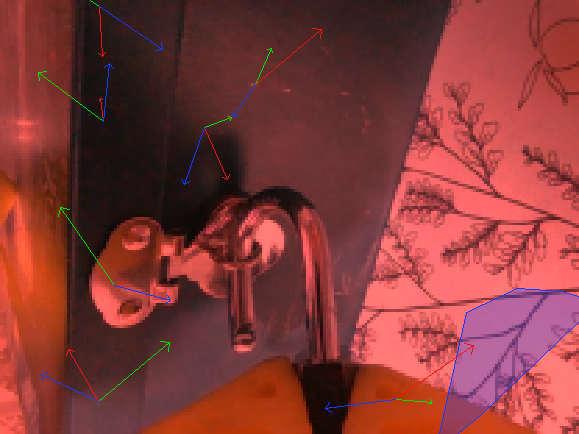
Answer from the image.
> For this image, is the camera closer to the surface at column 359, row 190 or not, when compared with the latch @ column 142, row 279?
no
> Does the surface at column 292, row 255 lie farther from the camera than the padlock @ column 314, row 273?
yes
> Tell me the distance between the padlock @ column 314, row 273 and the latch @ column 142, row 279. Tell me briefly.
~0.028 m
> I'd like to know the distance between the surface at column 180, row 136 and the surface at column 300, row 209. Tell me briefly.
Around 0.022 m, point to point.
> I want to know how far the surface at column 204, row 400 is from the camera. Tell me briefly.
About 0.080 m.
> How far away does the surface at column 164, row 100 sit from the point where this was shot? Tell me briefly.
0.080 m or so.
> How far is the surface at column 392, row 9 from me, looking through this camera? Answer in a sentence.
The depth is 0.099 m.
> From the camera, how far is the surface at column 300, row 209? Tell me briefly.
Depth: 0.087 m.
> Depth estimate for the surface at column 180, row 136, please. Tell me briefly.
Looks like 0.084 m.
